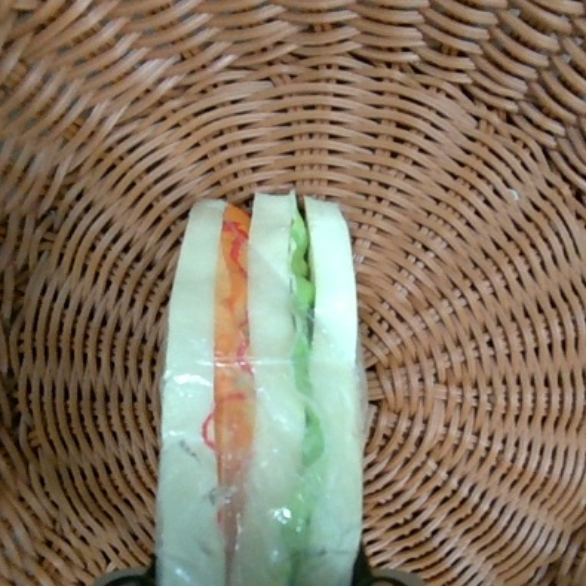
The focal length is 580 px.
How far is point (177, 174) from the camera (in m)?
0.190
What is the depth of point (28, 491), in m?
0.205
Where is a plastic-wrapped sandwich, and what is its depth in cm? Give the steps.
Position in the image: (260, 439)
Endpoints: (162, 448), (360, 452)
Apparent size = √((360 − 162)² + (452 − 448)²) = 198 px
Physical size ≈ 4.6 cm
Distance from the camera = focal length × physical size / apparent size = 580 × 4.6 / 198 = 13.5 cm
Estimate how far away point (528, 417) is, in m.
0.199
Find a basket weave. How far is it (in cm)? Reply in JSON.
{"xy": [551, 168], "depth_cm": 19.1}
